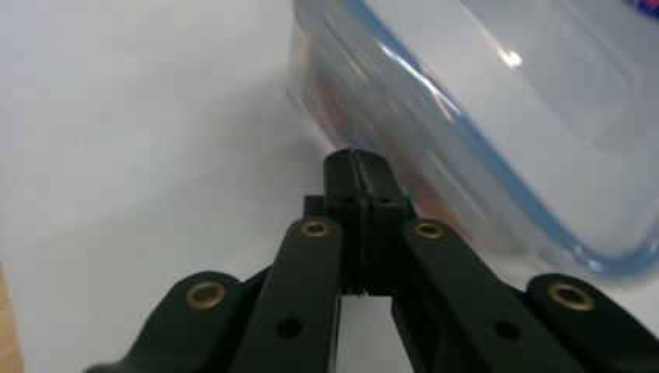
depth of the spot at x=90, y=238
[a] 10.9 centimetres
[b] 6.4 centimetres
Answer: a
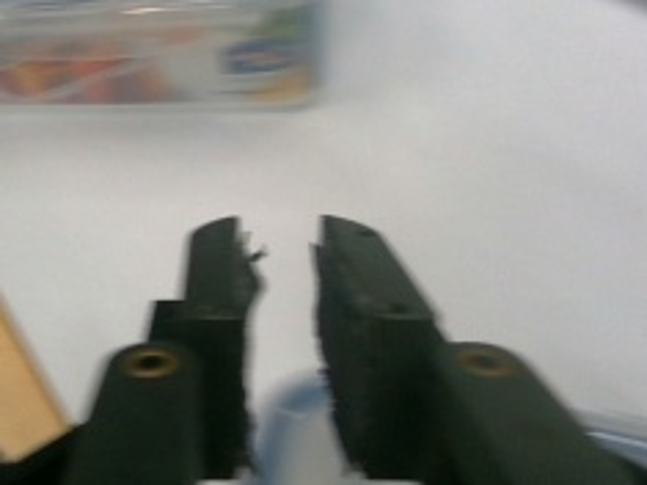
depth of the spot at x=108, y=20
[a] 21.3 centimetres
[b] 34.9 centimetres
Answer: a
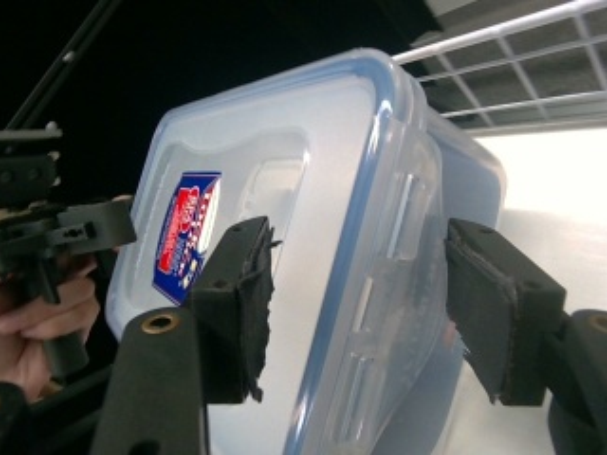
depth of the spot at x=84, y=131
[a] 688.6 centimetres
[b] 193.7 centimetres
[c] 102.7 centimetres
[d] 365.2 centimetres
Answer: c
